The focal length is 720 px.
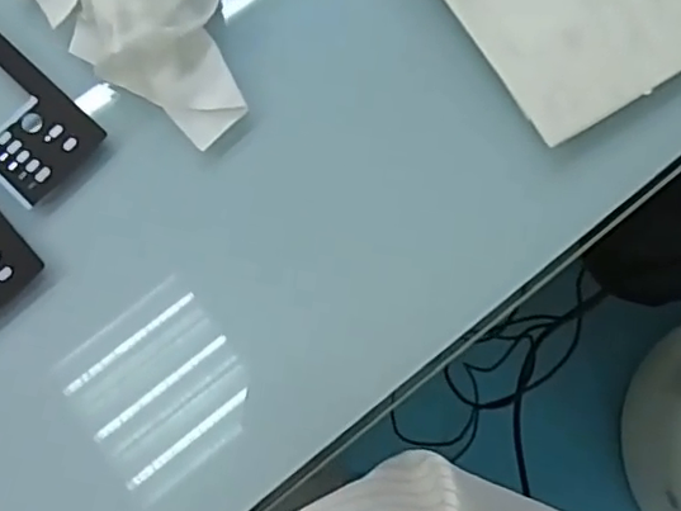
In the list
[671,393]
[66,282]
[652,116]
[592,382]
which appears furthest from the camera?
[592,382]

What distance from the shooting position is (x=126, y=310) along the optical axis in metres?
0.299

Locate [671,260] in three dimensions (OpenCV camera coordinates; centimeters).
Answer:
(26.1, 0.2, 60.5)

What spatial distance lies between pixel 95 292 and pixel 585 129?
0.212 m

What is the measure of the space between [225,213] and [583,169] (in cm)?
15.3

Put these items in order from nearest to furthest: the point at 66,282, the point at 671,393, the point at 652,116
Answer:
the point at 66,282
the point at 652,116
the point at 671,393

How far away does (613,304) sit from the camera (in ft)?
3.365

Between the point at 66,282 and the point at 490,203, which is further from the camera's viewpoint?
the point at 490,203

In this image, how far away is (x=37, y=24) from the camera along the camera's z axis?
11.63 inches

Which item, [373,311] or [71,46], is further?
[373,311]

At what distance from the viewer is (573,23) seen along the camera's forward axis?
12.28 inches

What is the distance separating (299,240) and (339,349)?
53 mm

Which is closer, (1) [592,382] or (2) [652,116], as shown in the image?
(2) [652,116]

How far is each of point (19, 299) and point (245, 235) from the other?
0.099m

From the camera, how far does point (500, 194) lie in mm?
320

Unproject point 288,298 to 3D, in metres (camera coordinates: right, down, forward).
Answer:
(-0.024, 0.019, 0.328)

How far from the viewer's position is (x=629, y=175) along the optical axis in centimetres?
31.2

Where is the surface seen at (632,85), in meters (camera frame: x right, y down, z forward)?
(0.120, -0.071, 0.308)

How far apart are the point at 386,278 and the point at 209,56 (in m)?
0.126

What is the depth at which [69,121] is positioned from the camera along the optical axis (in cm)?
28.9

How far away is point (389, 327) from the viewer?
0.331 m

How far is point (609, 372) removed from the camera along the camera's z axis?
3.370 feet

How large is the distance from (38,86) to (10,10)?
0.133ft
